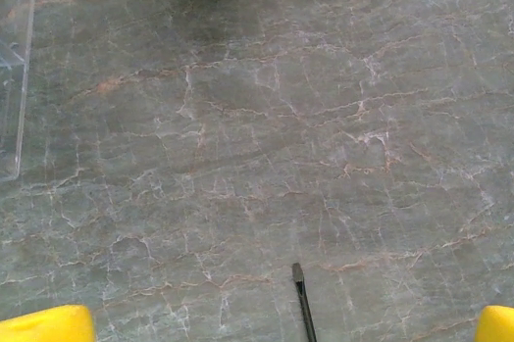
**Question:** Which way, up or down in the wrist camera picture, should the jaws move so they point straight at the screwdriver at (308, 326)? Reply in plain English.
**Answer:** In the wrist camera image, pointing straight at the screwdriver at (308, 326) requires the gripper to move down.

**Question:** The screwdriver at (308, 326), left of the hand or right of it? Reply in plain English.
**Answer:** To reach the screwdriver at (308, 326), the hand has to go right.

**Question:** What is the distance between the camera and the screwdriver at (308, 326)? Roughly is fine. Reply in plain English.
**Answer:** The range from the camera to the screwdriver at (308, 326) is 9in.

